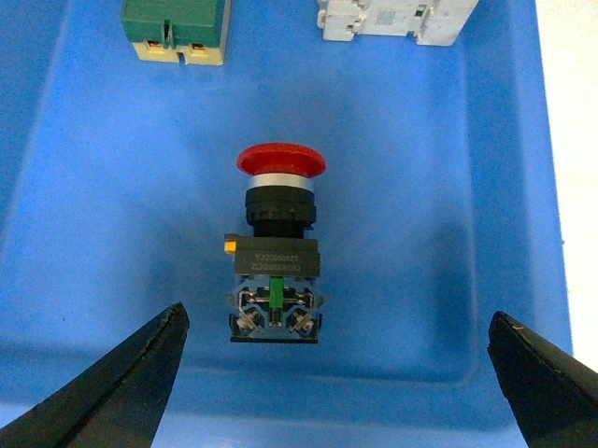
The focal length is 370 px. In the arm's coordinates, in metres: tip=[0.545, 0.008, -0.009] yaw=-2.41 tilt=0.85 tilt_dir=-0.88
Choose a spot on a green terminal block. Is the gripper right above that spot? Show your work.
Green terminal block: at (176, 28)
Spot straight below the gripper: (316, 319)
Offset right in the picture ≈ -0.065 m
Offset up in the picture ≈ 0.128 m
Picture right, in the arm's axes = (cos(yaw), sin(yaw)) = (cos(-2.41), sin(-2.41)) = (-0.744, -0.668)
Picture up, in the arm's axes = (-sin(yaw), cos(yaw)) = (0.668, -0.744)
Move = offset right * picture right + offset up * picture up = -0.065 * (-0.744, -0.668) + 0.128 * (0.668, -0.744) = (0.134, -0.052) m
New position = tip + move = (0.545, 0.008) + (0.134, -0.052) = (0.679, -0.044) m
Distance to move = sqrt(0.134^2 + (-0.052)^2) = 0.144 m
Lined up (within 0.02 m)? 0.144 >= 0.02, so no
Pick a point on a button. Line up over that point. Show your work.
Button: at (277, 253)
Spot straight below the gripper: (316, 319)
Offset right in the picture ≈ -0.014 m
Offset up in the picture ≈ 0.023 m
Picture right, in the arm's axes = (cos(yaw), sin(yaw)) = (cos(-2.41), sin(-2.41)) = (-0.744, -0.668)
Picture up, in the arm's axes = (-sin(yaw), cos(yaw)) = (0.668, -0.744)
Move = offset right * picture right + offset up * picture up = -0.014 * (-0.744, -0.668) + 0.023 * (0.668, -0.744) = (0.026, -0.008) m
New position = tip + move = (0.545, 0.008) + (0.026, -0.008) = (0.571, 0.000) m
Distance to move = sqrt(0.026^2 + (-0.008)^2) = 0.027 m
Lined up already (within 0.02 m)? 0.027 >= 0.02, so no
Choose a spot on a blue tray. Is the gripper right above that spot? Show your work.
Blue tray: at (94, 234)
Spot straight below the gripper: (316, 319)
Offset right in the picture ≈ -0.098 m
Offset up in the picture ≈ 0.039 m
Picture right, in the arm's axes = (cos(yaw), sin(yaw)) = (cos(-2.41), sin(-2.41)) = (-0.744, -0.668)
Picture up, in the arm's axes = (-sin(yaw), cos(yaw)) = (0.668, -0.744)
Move = offset right * picture right + offset up * picture up = -0.098 * (-0.744, -0.668) + 0.039 * (0.668, -0.744) = (0.099, 0.036) m
New position = tip + move = (0.545, 0.008) + (0.099, 0.036) = (0.644, 0.044) m
Distance to move = sqrt(0.099^2 + 0.036^2) = 0.105 m
Lined up (within 0.02 m)? 0.105 >= 0.02, so no
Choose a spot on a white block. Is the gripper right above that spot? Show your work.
White block: at (397, 19)
Spot straight below the gripper: (316, 319)
Offset right in the picture ≈ 0.043 m
Offset up in the picture ≈ 0.155 m
Picture right, in the arm's axes = (cos(yaw), sin(yaw)) = (cos(-2.41), sin(-2.41)) = (-0.744, -0.668)
Picture up, in the arm's axes = (-sin(yaw), cos(yaw)) = (0.668, -0.744)
Move = offset right * picture right + offset up * picture up = 0.043 * (-0.744, -0.668) + 0.155 * (0.668, -0.744) = (0.072, -0.144) m
New position = tip + move = (0.545, 0.008) + (0.072, -0.144) = (0.617, -0.136) m
Distance to move = sqrt(0.072^2 + (-0.144)^2) = 0.161 m
Lined up (within 0.02 m)? 0.161 >= 0.02, so no
